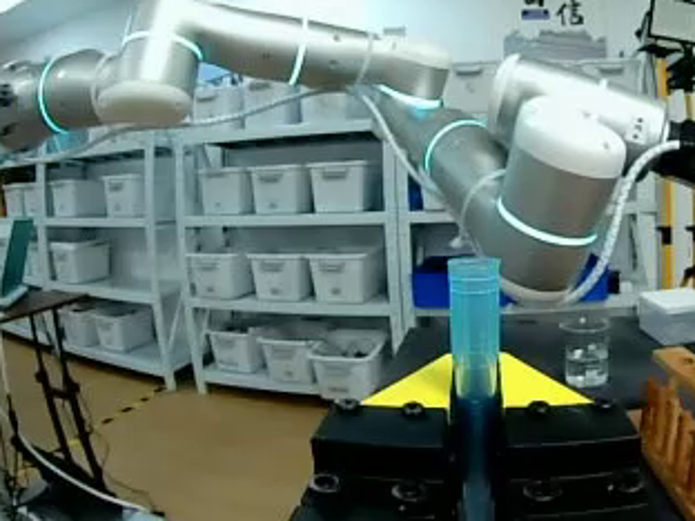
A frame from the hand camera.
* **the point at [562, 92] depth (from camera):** 16.2 inches.
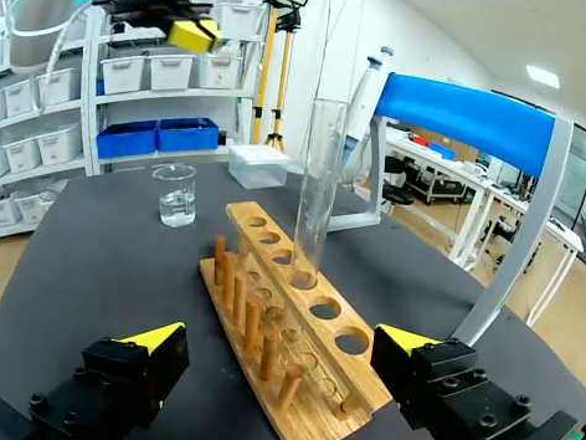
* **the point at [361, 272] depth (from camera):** 13.6 inches.
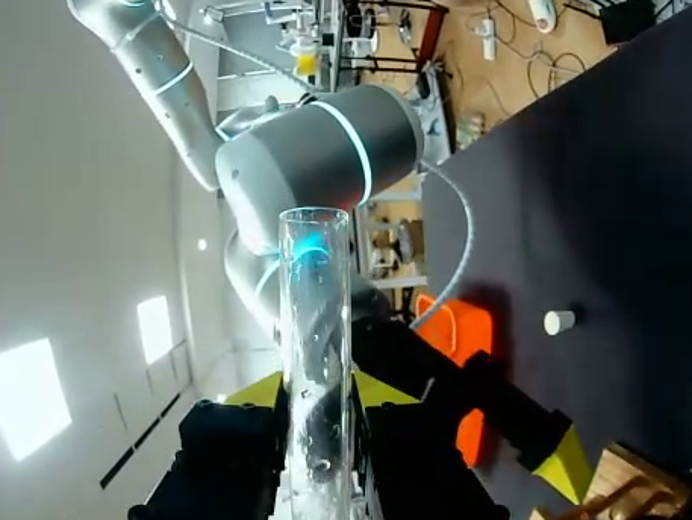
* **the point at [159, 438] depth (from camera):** 94.9 inches.
